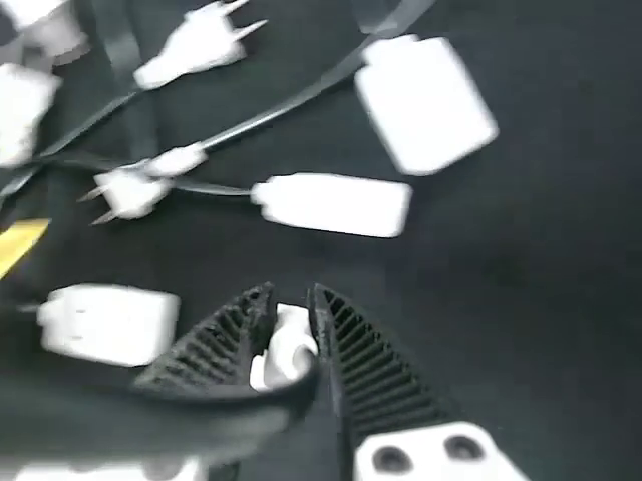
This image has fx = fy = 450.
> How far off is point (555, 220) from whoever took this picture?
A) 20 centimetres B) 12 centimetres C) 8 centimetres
A)
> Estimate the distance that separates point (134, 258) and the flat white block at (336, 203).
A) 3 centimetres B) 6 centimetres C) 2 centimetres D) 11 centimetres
D)
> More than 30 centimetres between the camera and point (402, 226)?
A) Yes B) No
B)
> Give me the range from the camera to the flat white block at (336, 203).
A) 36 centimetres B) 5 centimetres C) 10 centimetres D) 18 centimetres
D)
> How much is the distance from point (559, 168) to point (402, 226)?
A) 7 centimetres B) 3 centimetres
A)
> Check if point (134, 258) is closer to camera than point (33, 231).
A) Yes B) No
B)
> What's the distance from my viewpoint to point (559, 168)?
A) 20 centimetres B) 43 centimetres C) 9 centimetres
A)
